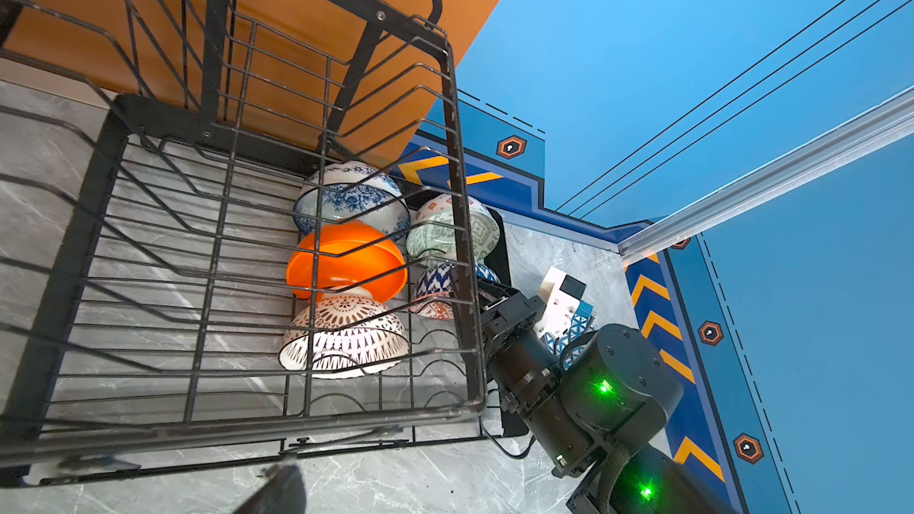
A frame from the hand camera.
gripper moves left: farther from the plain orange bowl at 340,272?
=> no
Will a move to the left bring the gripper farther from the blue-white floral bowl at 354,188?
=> no
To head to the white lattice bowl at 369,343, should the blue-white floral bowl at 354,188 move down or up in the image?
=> down
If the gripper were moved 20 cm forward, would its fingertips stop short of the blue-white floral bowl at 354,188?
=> yes
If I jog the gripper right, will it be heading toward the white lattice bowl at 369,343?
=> no
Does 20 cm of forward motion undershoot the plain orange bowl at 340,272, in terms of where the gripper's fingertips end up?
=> yes
